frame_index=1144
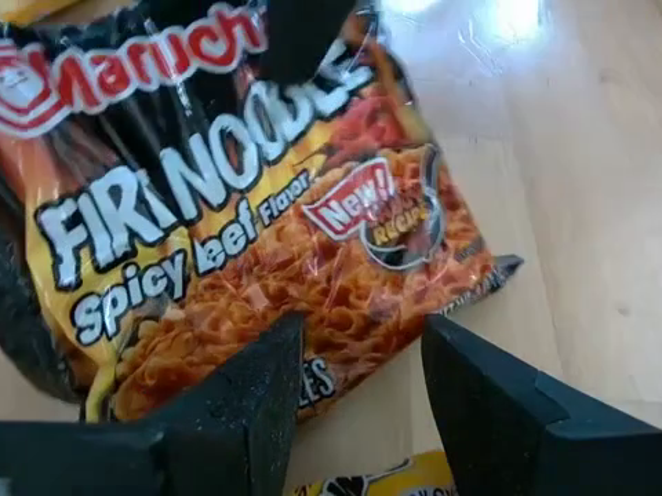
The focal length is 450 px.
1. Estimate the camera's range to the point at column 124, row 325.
From the look of it, the point at column 124, row 325 is 98 mm from the camera.
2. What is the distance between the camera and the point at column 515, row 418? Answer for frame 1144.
The point at column 515, row 418 has a depth from the camera of 64 mm.
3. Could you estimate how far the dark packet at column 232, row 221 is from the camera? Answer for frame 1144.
Measured from the camera, the dark packet at column 232, row 221 is 100 mm away.
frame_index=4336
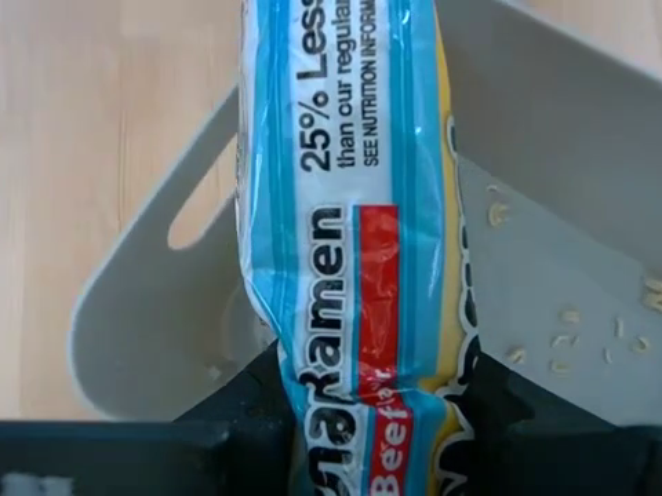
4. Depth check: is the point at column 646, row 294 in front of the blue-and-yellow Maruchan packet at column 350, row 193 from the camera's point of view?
No.
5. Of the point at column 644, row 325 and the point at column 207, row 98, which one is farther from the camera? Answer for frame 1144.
Of the point at column 207, row 98 and the point at column 644, row 325, the camera is farther from the point at column 644, row 325.
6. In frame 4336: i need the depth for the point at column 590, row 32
From the look of it, the point at column 590, row 32 is 193 mm from the camera.
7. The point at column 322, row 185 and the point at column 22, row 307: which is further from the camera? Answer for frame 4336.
Of the two, the point at column 322, row 185 and the point at column 22, row 307, the farther is the point at column 22, row 307.
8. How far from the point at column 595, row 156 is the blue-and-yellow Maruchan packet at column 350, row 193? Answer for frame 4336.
The vector from the blue-and-yellow Maruchan packet at column 350, row 193 to the point at column 595, row 156 has a length of 147 mm.
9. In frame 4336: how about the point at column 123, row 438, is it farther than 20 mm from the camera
Yes.
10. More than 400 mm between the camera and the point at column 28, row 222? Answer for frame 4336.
No.
